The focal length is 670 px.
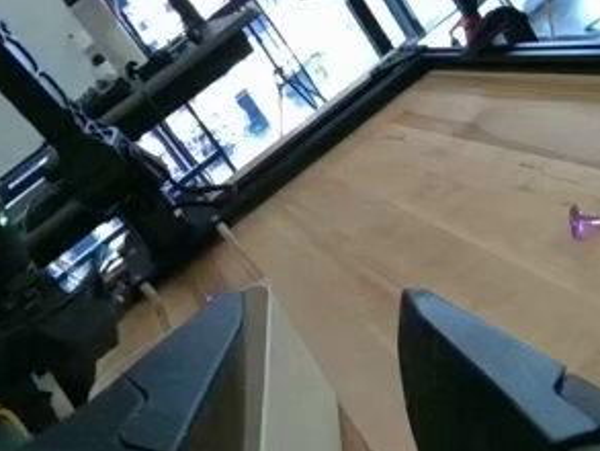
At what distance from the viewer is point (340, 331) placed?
0.459 m

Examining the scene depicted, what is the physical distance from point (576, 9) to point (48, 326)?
10.378 ft

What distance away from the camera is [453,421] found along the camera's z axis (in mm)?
84

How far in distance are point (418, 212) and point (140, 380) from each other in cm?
47.2

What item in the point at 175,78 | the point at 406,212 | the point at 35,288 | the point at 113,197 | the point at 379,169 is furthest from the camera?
the point at 175,78

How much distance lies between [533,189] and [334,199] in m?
0.228

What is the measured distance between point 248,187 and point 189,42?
0.581 meters

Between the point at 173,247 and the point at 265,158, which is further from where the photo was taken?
the point at 265,158

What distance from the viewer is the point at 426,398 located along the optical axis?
0.303 feet

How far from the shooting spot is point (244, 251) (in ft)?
2.245

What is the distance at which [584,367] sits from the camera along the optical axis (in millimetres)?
315

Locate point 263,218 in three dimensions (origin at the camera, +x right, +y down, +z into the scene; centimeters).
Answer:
(-4.1, -0.8, 72.5)

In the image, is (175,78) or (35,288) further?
(175,78)

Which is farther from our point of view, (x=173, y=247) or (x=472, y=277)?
(x=173, y=247)

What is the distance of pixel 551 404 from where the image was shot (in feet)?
0.227

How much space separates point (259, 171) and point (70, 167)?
230 mm

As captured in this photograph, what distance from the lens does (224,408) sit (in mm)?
80

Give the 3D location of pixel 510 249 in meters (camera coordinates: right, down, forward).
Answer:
(0.131, 0.014, 0.421)

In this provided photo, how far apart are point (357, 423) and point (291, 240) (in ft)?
0.911

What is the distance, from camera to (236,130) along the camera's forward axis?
332.9 centimetres

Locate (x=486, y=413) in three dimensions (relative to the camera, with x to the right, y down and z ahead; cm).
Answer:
(2.0, 2.1, 7.5)

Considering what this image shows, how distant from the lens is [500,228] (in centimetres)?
44.5

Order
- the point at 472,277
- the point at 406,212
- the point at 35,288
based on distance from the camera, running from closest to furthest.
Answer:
1. the point at 472,277
2. the point at 35,288
3. the point at 406,212
